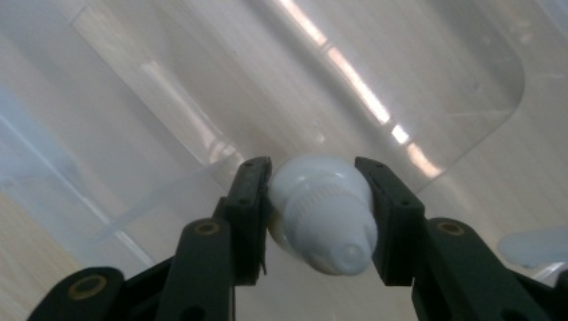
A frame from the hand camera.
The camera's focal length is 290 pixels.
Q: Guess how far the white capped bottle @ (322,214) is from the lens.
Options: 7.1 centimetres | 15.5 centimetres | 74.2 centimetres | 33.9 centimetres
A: 7.1 centimetres
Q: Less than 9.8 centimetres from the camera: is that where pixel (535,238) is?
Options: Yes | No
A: No
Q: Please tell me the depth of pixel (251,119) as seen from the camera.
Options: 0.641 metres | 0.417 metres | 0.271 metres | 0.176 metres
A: 0.176 metres
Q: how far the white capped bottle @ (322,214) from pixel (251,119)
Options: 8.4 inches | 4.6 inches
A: 4.6 inches
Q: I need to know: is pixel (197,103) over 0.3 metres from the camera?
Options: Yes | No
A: No
